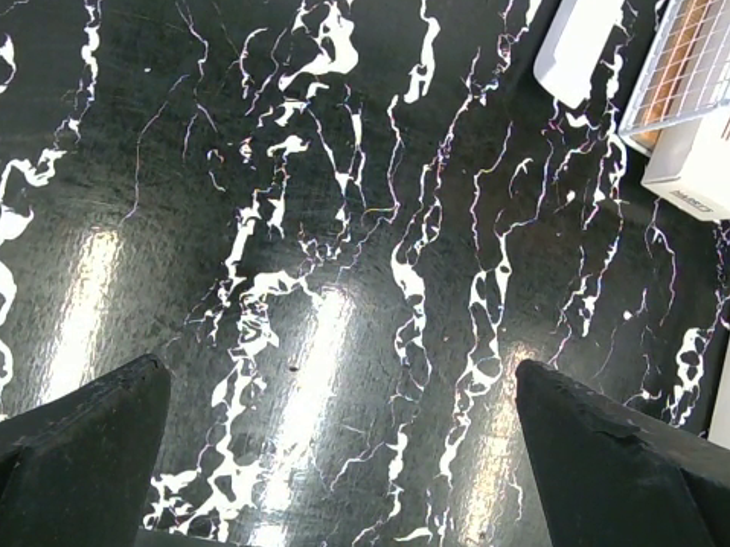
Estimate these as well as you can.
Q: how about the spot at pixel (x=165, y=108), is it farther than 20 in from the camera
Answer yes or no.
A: No
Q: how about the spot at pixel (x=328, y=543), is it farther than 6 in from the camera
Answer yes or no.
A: Yes
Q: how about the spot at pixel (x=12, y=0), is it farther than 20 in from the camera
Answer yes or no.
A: No
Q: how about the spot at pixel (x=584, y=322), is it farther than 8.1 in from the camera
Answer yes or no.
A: Yes
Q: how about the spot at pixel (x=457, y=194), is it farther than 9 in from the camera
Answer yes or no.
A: Yes
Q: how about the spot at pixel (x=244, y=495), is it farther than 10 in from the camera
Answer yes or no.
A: Yes
